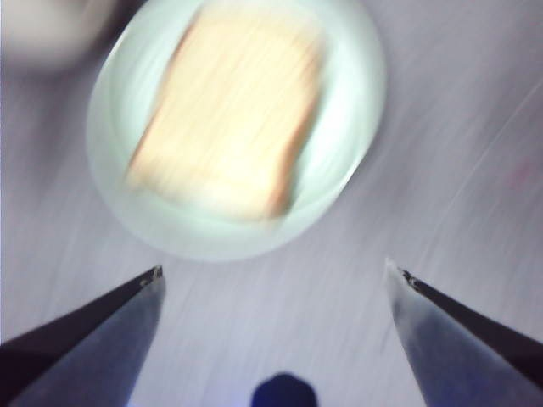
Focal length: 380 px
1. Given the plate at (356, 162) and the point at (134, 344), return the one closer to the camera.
point at (134, 344)
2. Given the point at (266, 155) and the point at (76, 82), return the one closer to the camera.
point at (266, 155)
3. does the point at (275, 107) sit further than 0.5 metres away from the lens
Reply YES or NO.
NO
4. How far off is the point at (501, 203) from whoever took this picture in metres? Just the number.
0.23
